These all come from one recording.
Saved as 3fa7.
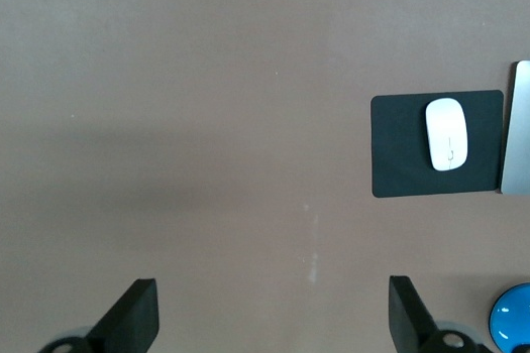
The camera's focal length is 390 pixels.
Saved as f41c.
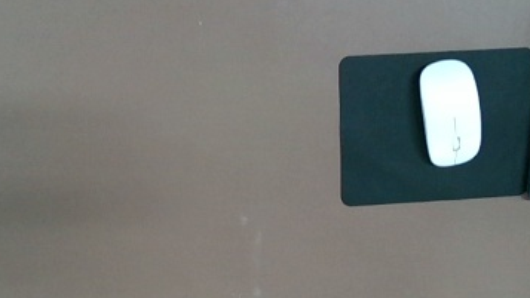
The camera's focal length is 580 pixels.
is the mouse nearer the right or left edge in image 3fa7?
right
